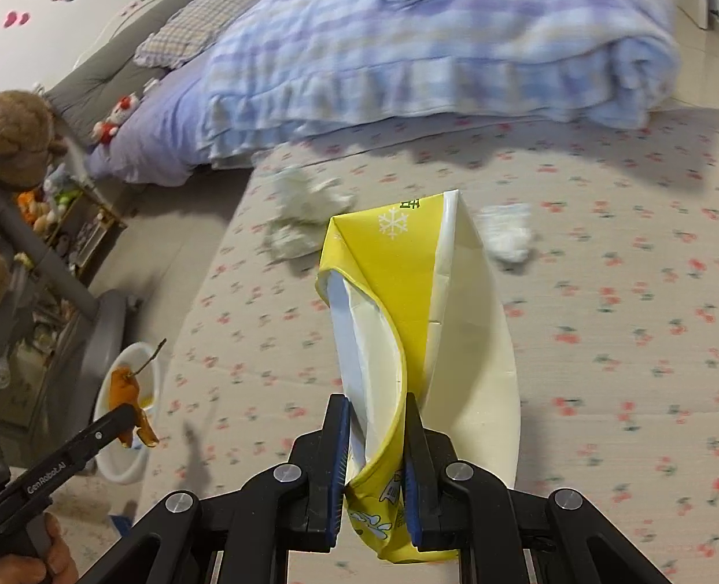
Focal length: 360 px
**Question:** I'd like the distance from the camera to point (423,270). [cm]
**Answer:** About 11.6 cm from the camera.

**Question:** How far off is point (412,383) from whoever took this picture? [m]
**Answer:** Depth: 0.110 m.

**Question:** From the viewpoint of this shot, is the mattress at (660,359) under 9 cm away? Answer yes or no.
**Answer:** No.

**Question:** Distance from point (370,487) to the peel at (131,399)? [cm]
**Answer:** Around 22.8 cm, point to point.

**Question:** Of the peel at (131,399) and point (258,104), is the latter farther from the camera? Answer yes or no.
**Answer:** Yes.

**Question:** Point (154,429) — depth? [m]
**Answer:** Looks like 0.311 m.

